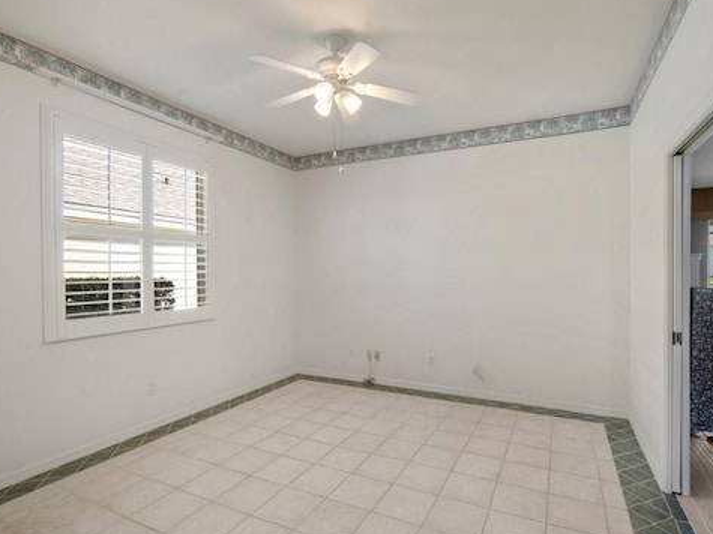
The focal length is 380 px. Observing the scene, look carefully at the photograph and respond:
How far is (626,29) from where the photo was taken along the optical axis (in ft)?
7.43

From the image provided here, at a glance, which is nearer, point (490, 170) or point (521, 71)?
point (521, 71)

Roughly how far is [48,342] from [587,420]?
14.4ft

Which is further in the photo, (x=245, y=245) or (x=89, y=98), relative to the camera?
(x=245, y=245)

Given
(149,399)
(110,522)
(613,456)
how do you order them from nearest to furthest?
(110,522) < (613,456) < (149,399)

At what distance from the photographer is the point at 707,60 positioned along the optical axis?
1612 mm

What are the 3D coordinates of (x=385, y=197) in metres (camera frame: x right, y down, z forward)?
(0.37, -0.85, 4.59)

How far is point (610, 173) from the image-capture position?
339 cm

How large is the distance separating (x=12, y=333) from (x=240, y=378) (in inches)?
83.2

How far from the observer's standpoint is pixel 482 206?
399 cm

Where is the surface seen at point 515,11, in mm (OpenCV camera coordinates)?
(939, -1494, 2162)

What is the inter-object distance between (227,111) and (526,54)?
268cm

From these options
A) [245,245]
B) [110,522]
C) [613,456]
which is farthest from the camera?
[245,245]

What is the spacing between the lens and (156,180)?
3.58 meters

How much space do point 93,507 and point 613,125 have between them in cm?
496

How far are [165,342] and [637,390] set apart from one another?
4.13 meters

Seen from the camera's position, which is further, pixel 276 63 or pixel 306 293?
pixel 306 293

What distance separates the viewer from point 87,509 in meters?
2.36

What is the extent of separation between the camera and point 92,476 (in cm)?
273

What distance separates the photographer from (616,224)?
3.36 meters

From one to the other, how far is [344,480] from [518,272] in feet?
8.46

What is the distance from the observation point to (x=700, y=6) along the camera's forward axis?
5.48ft

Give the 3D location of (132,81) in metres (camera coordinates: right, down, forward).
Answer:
(-1.78, -1.49, 3.22)
